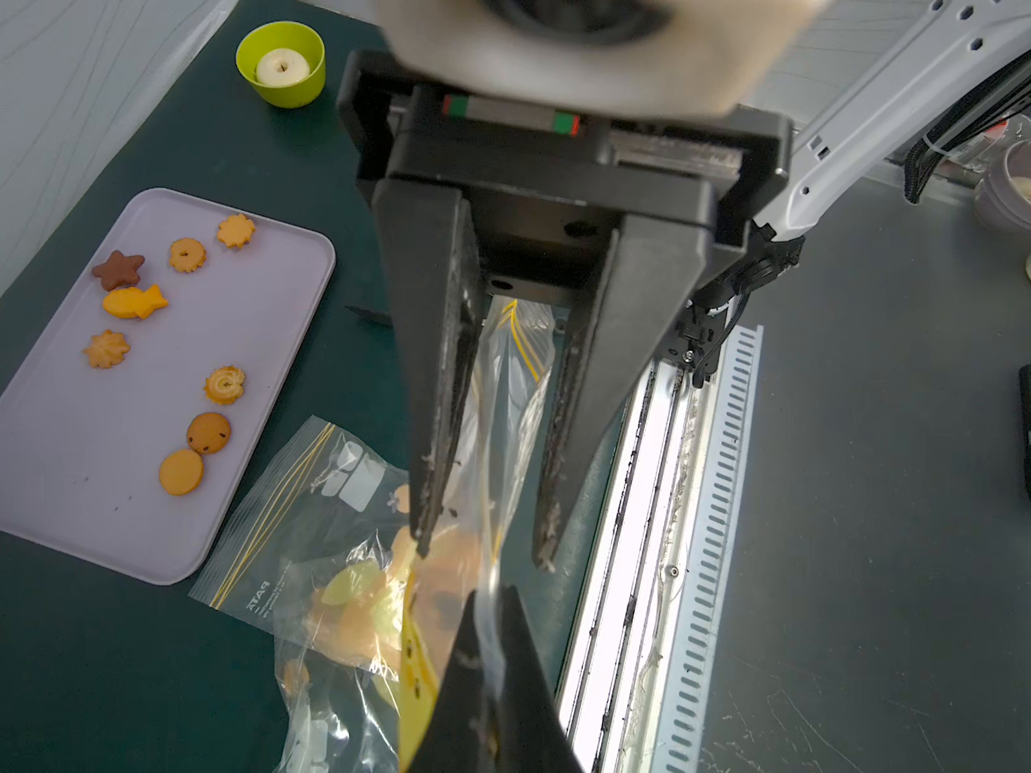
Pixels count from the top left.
Q1. Assess: is the lilac tray located at (57, 471) too wide for a finger spread of 64 centimeters? Answer in JSON.
A1. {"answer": false}

Q2. vertically in the picture, does the dark brown star go down or up to reach the round cookie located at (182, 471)? Answer in JSON.
A2. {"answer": "down"}

Q3. In the image, going from the lilac tray located at (57, 471) to the dark brown star, is the direction up or down? Answer in JSON.
A3. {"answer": "up"}

